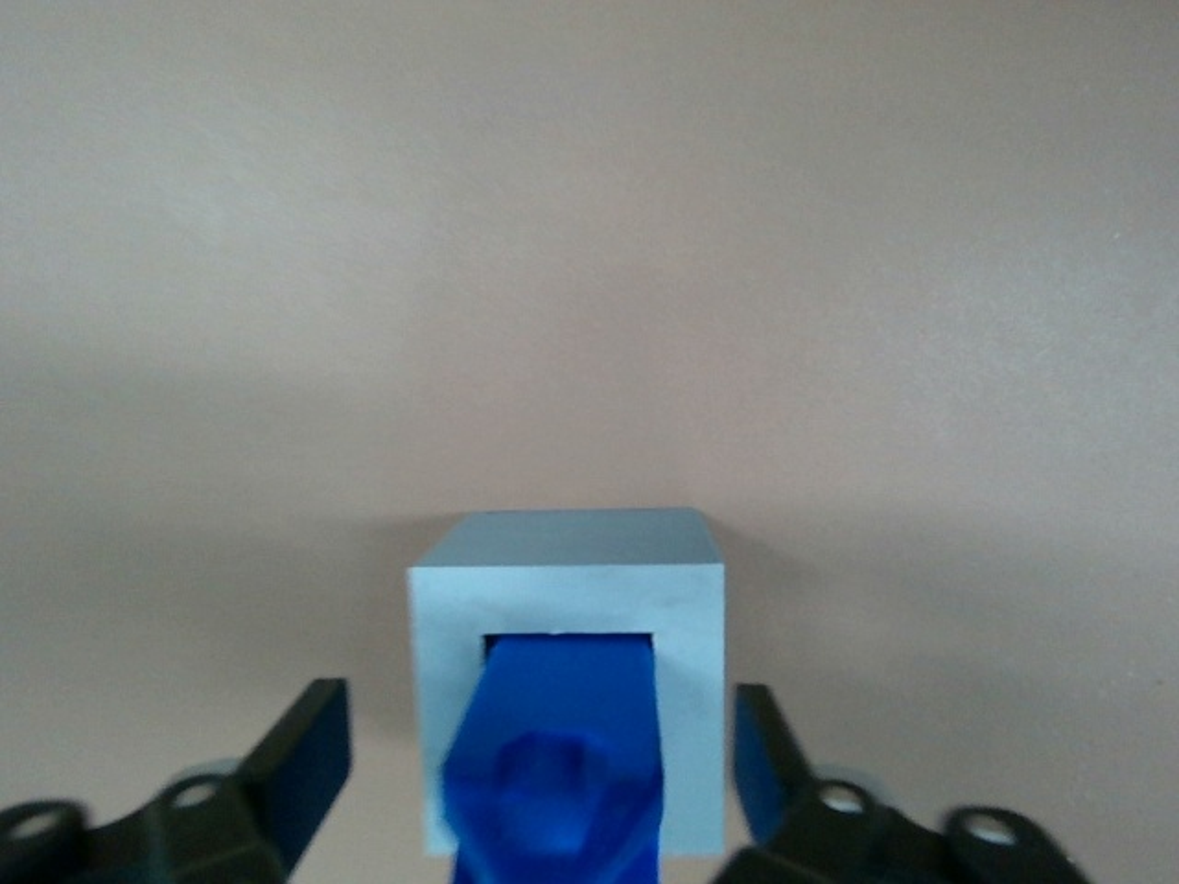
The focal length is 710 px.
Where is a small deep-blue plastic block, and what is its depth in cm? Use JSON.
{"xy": [555, 765], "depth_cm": 14.7}
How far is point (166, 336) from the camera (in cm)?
27.9
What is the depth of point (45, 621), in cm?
29.3
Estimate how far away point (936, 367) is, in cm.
27.4
